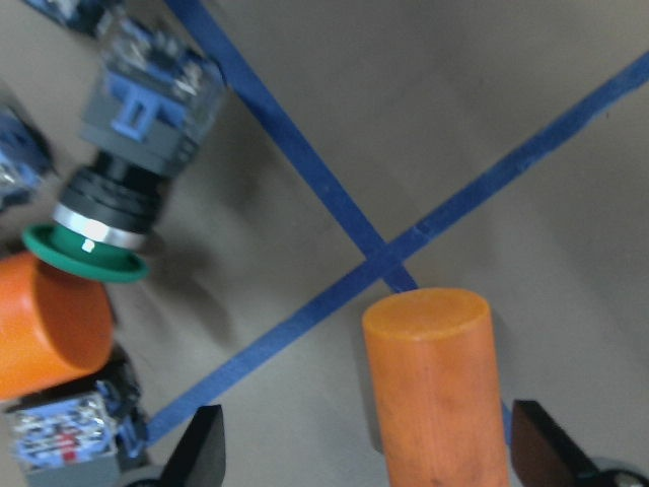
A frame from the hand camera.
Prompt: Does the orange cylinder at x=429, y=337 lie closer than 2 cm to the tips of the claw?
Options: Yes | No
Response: No

